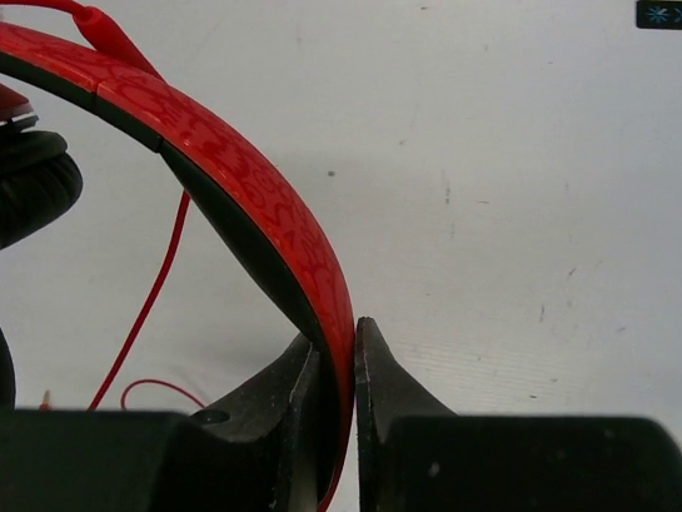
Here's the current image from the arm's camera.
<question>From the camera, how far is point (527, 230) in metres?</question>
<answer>Looks like 0.426m.</answer>
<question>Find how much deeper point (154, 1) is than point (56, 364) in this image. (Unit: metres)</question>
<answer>Around 0.115m deeper.</answer>
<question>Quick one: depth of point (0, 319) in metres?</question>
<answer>I'd estimate 0.488m.</answer>
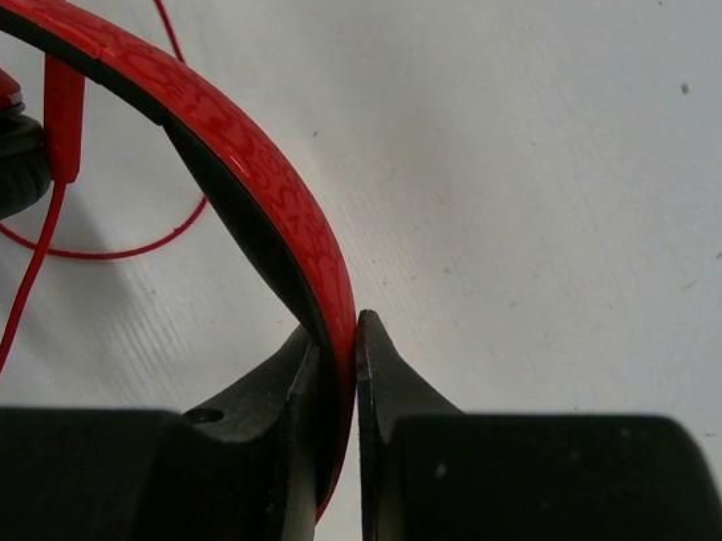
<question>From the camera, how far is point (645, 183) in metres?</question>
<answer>Looks like 0.329m.</answer>
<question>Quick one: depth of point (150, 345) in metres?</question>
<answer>I'd estimate 0.275m.</answer>
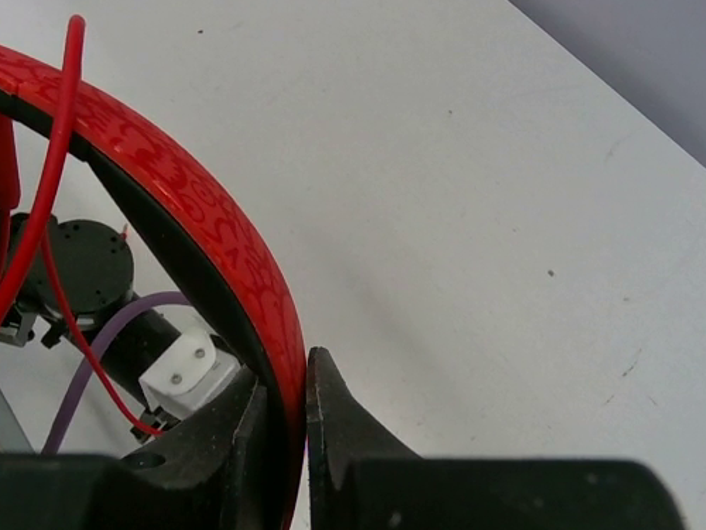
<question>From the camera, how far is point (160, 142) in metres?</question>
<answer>Looks like 0.107m.</answer>
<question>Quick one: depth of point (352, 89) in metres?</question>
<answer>I'd estimate 0.634m.</answer>
